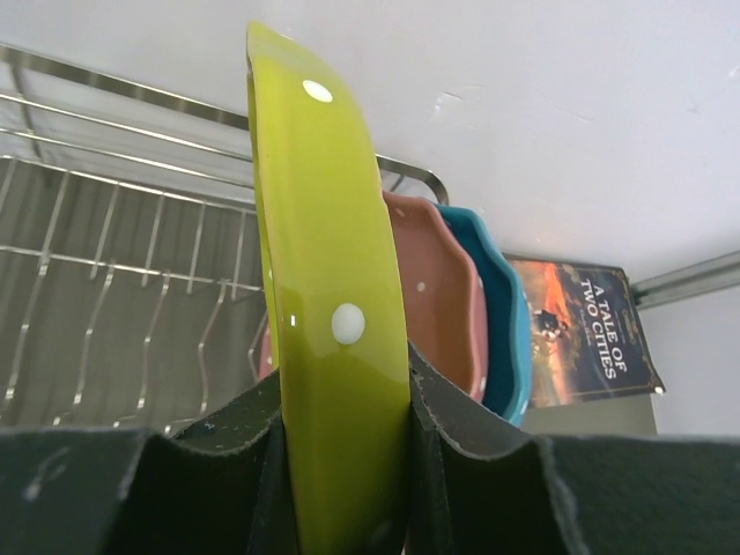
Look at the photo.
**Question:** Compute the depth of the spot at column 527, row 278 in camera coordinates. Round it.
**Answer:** 18 in

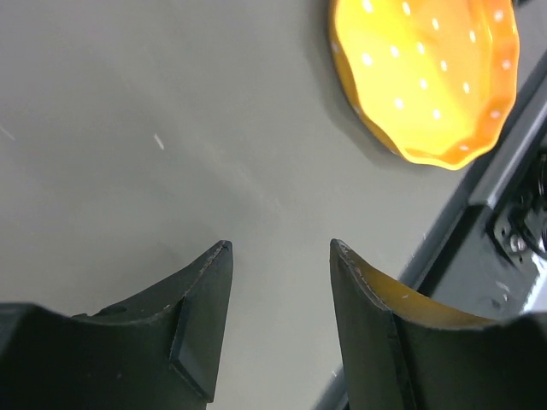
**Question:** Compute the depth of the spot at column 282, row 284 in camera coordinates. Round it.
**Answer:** 8 in

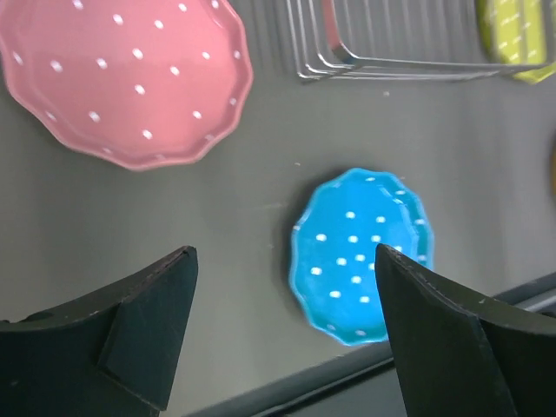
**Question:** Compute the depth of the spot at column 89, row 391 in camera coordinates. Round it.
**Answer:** 3 in

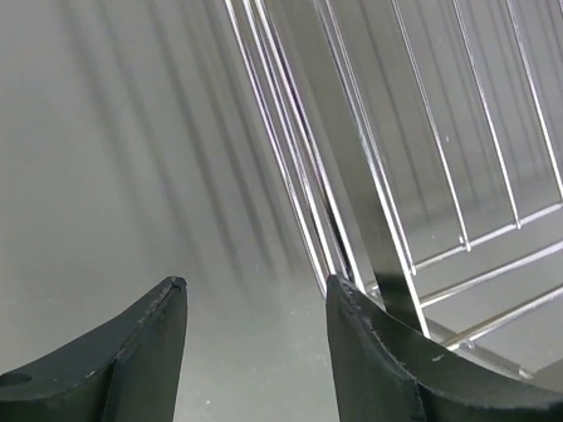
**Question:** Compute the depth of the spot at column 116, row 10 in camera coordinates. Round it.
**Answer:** 8 in

